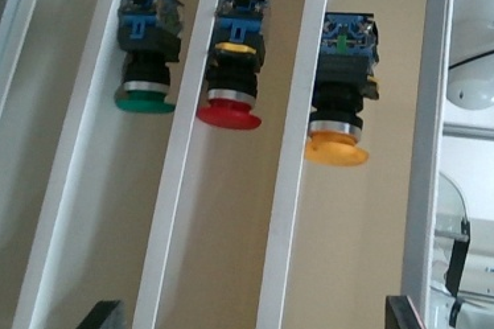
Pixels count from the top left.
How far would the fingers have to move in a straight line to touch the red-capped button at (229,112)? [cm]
That's about 14.3 cm.

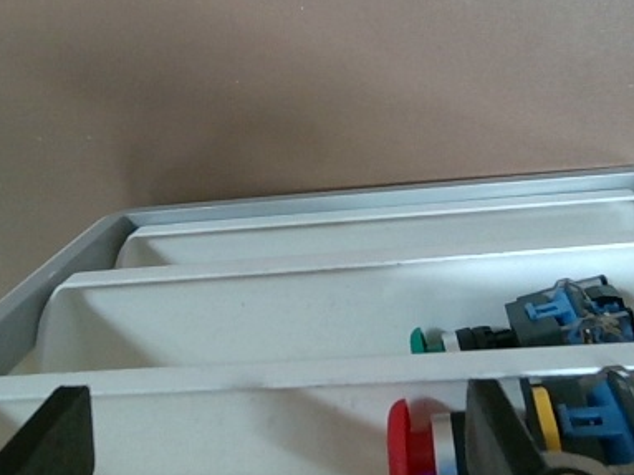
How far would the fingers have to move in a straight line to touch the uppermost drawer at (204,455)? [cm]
That's about 4.5 cm.

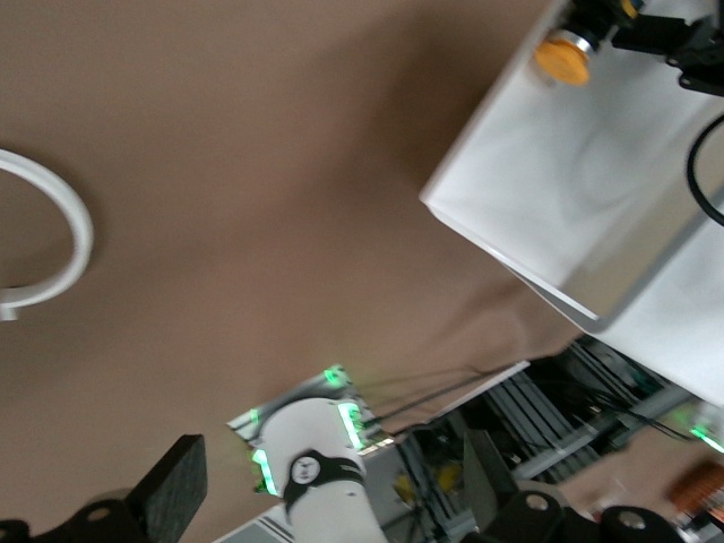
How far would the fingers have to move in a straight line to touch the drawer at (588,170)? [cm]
That's about 38.8 cm.

